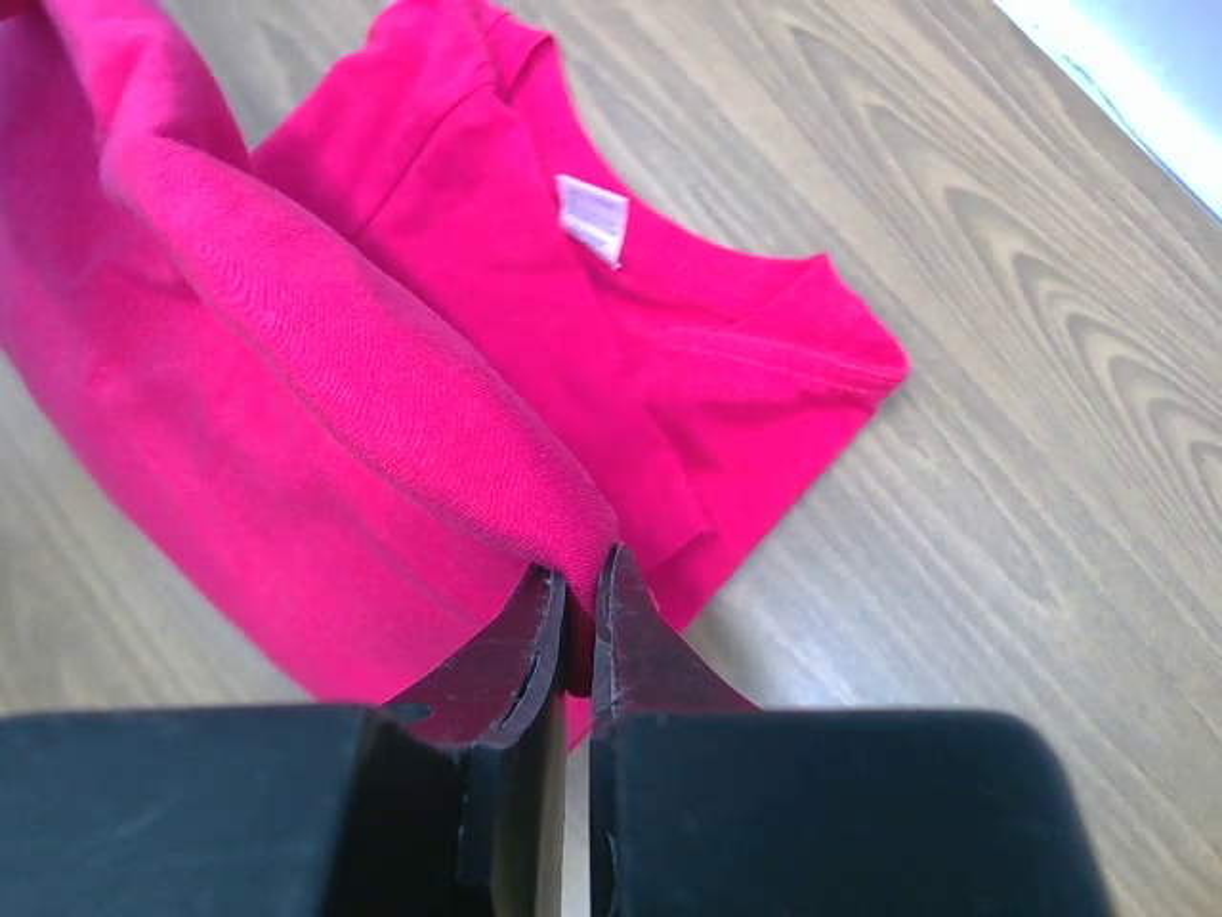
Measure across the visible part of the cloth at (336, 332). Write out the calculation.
Physical size ≈ 22.6 cm
Opposite edges: (154, 538), (562, 78)
Apparent size = sqrt((562 - 154)^2 + (538 - 78)^2) = 615 px
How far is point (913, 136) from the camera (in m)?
0.288
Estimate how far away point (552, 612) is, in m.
0.107
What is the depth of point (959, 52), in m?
0.291
